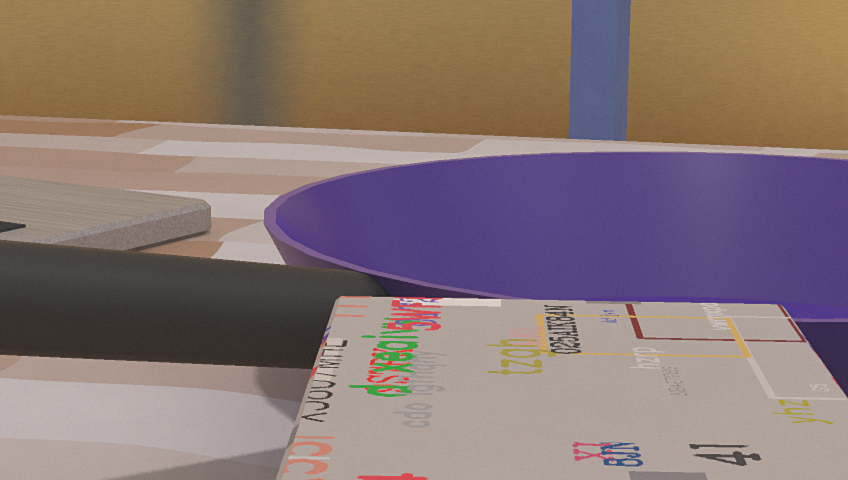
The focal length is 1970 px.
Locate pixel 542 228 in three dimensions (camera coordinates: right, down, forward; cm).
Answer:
(3.6, -0.4, 60.1)

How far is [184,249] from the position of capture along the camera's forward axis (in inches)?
27.06

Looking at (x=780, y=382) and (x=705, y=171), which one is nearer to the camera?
(x=780, y=382)

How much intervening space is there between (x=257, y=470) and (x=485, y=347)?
0.638 feet

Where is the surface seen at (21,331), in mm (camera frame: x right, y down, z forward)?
(-75, 17, 368)

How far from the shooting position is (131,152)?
0.92 metres

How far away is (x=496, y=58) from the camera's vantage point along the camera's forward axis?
3.33 meters

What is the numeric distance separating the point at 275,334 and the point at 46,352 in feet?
0.17

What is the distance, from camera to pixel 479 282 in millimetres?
583

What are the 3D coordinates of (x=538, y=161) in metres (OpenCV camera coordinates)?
(0.035, -0.024, 0.609)

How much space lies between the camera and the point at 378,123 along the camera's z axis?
3.29 metres

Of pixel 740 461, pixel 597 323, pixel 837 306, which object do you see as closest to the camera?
pixel 740 461

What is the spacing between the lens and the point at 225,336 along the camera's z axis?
39.7cm

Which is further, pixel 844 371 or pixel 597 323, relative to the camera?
pixel 844 371

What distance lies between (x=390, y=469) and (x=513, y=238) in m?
0.40

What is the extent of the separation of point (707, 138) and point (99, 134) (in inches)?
101.97

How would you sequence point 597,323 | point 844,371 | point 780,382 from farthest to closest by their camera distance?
1. point 844,371
2. point 597,323
3. point 780,382

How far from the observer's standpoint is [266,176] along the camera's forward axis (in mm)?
854

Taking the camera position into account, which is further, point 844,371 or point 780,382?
point 844,371

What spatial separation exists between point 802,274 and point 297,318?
23.8 cm

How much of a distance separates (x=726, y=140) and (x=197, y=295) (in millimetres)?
3161

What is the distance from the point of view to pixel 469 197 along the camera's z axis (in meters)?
0.59

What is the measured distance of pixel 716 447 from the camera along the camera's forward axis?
208 millimetres
